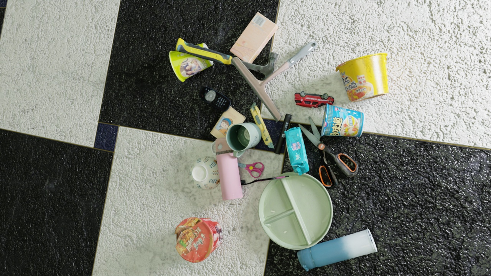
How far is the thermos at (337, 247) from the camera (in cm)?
100.5
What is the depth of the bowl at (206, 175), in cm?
117.3
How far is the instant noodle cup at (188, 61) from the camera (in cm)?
120.3
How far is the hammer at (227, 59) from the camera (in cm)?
113.7
